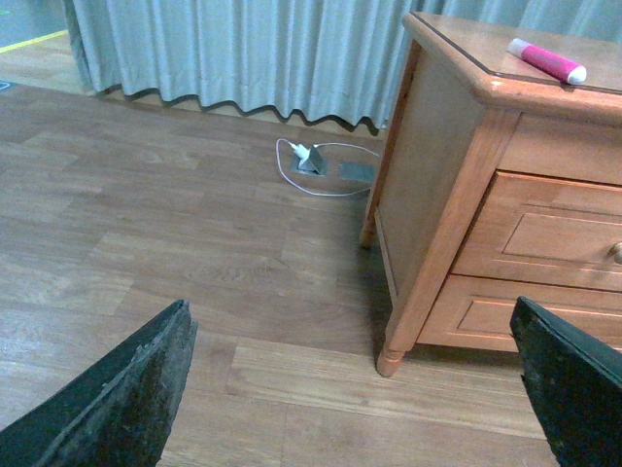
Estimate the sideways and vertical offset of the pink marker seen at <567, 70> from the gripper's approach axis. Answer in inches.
8.6 inches right and 1.0 inches up.
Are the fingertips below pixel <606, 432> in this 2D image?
No.
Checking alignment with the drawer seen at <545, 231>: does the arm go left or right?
Right.
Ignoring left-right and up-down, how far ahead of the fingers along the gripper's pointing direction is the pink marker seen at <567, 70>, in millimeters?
292 millimeters.
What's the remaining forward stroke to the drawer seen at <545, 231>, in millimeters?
322 millimeters.
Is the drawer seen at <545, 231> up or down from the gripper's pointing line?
Down.
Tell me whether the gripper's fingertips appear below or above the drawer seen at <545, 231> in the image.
Below.
